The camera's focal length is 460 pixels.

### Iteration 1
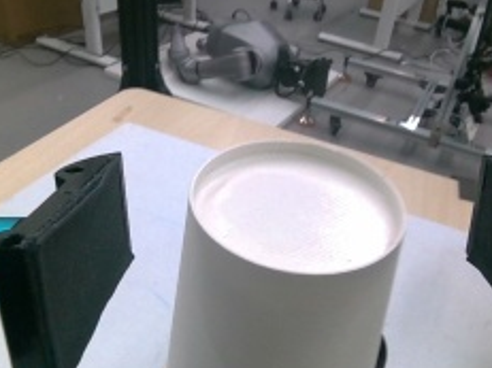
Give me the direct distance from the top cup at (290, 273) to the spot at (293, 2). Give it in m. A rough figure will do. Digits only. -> 3.3
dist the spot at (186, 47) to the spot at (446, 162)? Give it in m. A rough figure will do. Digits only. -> 1.2
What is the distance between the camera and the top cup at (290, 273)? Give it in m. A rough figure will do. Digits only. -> 0.1
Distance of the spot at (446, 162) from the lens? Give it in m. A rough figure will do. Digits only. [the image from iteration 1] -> 1.7

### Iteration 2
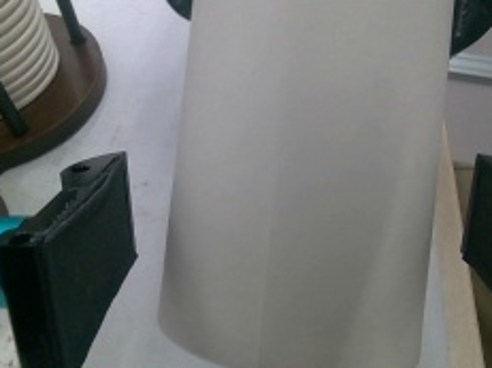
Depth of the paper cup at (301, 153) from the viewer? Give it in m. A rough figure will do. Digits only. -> 0.1
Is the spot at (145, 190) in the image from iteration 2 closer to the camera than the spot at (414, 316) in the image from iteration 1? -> Yes
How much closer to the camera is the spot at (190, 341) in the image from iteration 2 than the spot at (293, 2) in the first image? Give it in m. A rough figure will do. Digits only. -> 3.0

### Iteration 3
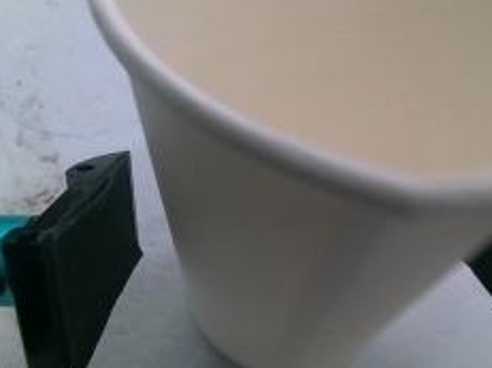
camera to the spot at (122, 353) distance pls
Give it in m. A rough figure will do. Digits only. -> 0.1
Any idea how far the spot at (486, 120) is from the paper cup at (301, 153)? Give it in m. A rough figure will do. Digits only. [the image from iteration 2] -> 1.0
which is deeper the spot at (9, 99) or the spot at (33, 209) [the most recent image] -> spot at (9, 99)
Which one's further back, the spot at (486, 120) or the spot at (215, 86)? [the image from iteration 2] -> spot at (486, 120)
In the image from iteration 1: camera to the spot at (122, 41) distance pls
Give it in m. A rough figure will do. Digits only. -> 1.3
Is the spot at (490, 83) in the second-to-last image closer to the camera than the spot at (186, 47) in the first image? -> Yes
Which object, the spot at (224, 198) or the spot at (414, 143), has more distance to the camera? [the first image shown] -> spot at (414, 143)
